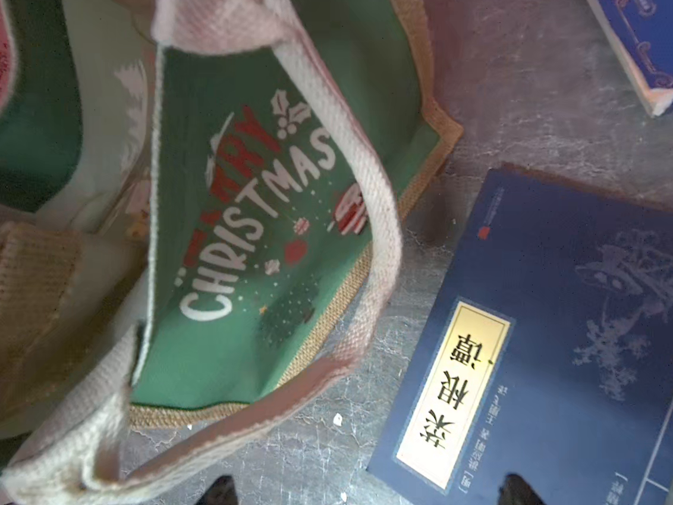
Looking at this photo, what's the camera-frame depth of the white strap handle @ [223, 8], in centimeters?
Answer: 8.8
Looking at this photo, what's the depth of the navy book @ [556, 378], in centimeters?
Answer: 21.4
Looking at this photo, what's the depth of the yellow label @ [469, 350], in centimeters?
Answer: 24.0
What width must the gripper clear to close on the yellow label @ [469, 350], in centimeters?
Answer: 3.4
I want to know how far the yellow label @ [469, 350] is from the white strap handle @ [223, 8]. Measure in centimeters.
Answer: 20.4
